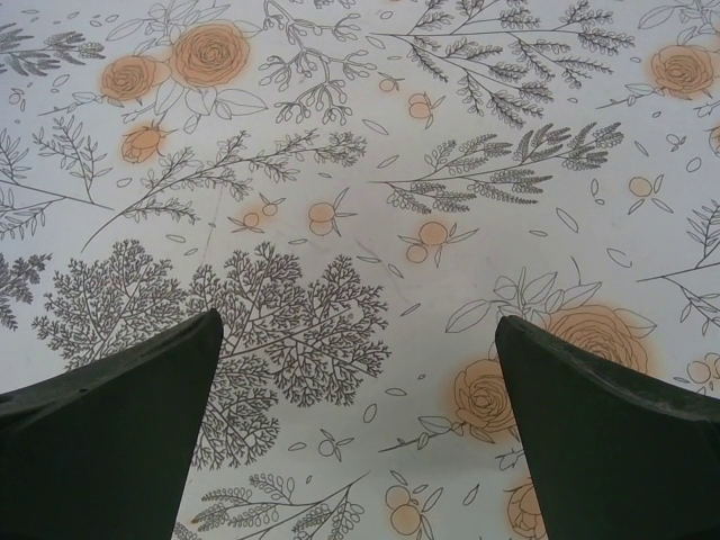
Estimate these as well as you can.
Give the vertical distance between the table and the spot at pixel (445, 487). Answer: 0.0 inches
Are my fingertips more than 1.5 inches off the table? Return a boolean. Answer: false
